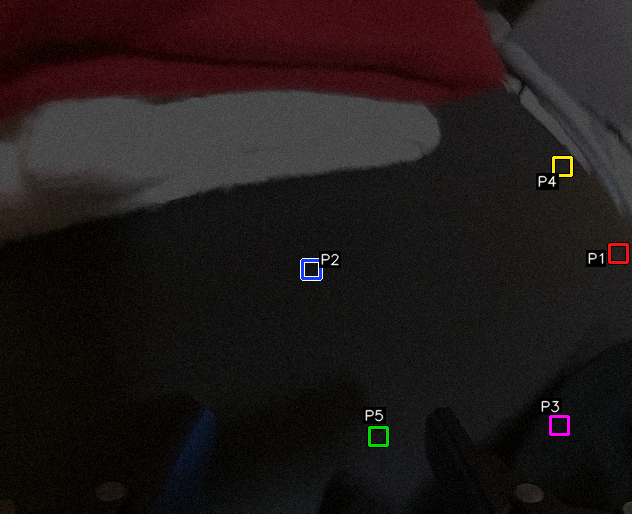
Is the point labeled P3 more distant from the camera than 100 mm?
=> yes
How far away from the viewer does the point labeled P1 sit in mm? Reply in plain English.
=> Estimated at 364 mm.
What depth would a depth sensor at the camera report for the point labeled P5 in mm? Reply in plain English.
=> Somewhere near 164 mm.
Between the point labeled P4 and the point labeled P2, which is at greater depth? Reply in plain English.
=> My answer is the point labeled P4.
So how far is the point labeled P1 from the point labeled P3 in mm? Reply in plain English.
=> Just about 285 mm.
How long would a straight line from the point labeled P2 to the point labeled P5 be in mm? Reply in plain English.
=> Looks like 87 mm.
